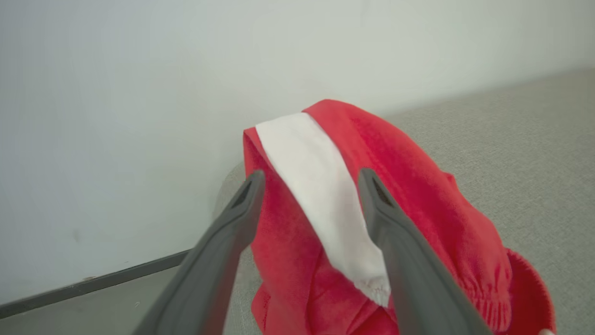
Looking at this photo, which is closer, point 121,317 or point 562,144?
point 562,144

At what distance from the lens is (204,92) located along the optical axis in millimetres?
309

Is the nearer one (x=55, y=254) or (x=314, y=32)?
(x=314, y=32)

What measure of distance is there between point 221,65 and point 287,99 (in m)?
0.10

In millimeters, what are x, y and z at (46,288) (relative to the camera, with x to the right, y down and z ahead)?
(-602, 289, 534)

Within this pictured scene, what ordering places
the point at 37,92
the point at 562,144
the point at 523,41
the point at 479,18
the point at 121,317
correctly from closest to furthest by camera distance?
1. the point at 562,144
2. the point at 37,92
3. the point at 479,18
4. the point at 523,41
5. the point at 121,317

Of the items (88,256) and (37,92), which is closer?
(37,92)

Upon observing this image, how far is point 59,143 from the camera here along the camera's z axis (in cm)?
30.6

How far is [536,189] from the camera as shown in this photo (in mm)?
199

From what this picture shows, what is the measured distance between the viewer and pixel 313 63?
316 millimetres

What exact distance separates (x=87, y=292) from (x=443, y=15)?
802 mm

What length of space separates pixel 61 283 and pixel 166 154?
51.8 centimetres

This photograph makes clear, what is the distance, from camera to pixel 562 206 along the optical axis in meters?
0.18

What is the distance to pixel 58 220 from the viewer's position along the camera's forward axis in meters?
0.41

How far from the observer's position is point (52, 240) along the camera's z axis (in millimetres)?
440

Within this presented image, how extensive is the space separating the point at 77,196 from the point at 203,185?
0.650 feet

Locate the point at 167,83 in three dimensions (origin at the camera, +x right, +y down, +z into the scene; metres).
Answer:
(-0.159, -0.103, 0.288)

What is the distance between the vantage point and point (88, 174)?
1.169ft

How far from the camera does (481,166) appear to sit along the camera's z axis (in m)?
0.23

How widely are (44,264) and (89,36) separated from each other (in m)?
0.54

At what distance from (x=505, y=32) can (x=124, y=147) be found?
0.60 m

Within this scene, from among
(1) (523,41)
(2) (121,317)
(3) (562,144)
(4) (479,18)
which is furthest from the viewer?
(2) (121,317)

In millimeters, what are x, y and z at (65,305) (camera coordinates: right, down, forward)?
(-476, 284, 460)
